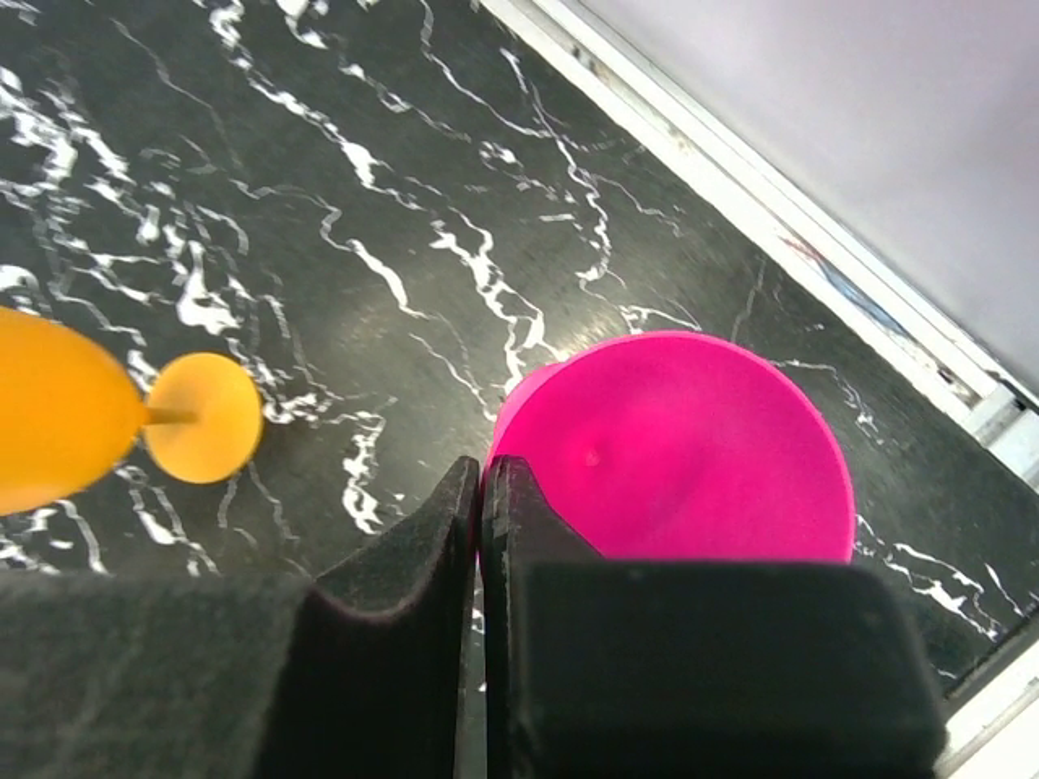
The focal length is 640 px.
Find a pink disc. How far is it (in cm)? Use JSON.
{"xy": [672, 447], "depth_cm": 19.3}
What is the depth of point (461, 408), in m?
0.342
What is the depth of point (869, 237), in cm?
31.9
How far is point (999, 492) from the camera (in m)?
0.300
